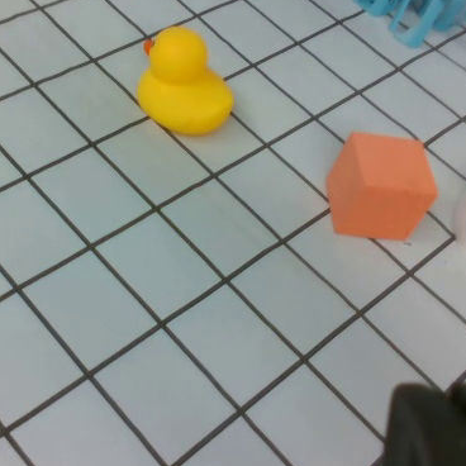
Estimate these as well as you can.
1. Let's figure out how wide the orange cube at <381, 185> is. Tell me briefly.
That'd be about 54 millimetres.
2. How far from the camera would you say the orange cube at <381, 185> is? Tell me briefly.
Looks like 355 millimetres.
